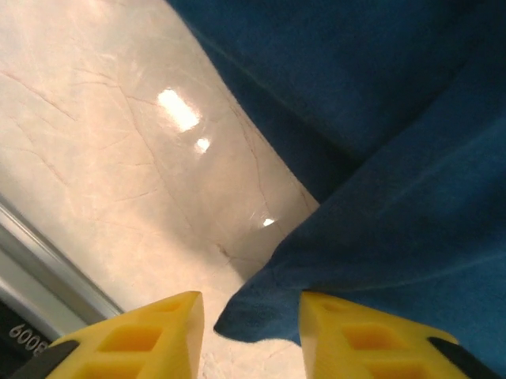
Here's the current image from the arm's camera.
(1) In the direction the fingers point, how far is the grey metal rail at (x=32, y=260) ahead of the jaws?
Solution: Approximately 28 millimeters.
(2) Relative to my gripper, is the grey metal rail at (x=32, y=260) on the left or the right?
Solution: Left, as far as I can tell.
